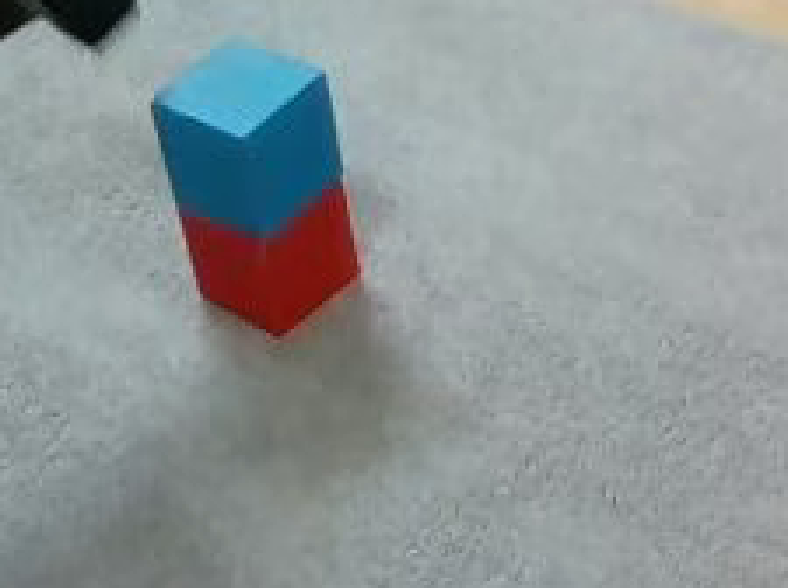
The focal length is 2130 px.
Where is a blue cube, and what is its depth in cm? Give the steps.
Position in the image: (246, 120)
Opposite edges: (232, 45), (262, 235)
Apparent span = sqrt((262 - 232)^2 + (235 - 45)^2) = 192 px
True span: about 6.0 cm
Depth = focal length * true span / apparent span = 2130 * 6.0 / 192 = 66.6 cm
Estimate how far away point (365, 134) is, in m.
0.753
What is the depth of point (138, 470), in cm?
63.6
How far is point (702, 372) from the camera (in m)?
0.631
